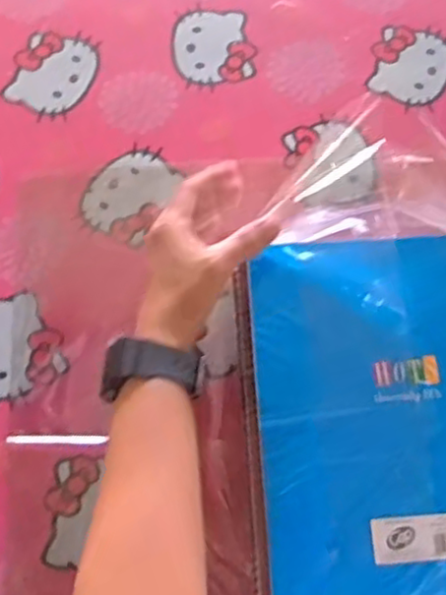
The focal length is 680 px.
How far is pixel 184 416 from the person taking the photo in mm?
422

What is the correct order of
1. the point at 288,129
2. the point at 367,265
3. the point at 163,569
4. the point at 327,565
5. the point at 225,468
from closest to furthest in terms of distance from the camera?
the point at 163,569 → the point at 327,565 → the point at 367,265 → the point at 225,468 → the point at 288,129

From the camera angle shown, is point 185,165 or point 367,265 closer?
point 367,265

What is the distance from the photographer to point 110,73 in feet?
1.978

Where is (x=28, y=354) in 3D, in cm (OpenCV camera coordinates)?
(-14.9, 4.4, 53.3)

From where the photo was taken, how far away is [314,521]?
43.7cm

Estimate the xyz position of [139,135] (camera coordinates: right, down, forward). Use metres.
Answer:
(-0.072, -0.140, 0.584)

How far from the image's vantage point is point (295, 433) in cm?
45.3

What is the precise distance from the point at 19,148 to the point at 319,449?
0.355 meters

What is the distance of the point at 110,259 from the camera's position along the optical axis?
55.5 cm

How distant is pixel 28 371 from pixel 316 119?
31.6 centimetres

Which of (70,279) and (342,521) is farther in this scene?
(70,279)

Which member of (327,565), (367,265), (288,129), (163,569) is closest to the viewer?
(163,569)

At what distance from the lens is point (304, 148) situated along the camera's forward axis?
1.891ft

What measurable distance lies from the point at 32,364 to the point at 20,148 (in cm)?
18.7

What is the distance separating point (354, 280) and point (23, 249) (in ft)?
0.883

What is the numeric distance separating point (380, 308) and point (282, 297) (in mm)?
69

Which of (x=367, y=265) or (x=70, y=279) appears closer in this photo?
(x=367, y=265)

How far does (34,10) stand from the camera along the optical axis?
622 millimetres

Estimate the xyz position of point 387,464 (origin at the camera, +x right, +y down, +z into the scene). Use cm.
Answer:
(10.9, 11.1, 44.8)

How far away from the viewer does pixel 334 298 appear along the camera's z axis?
47.0cm

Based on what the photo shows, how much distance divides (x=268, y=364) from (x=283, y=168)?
0.191 meters

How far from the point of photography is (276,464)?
447 millimetres
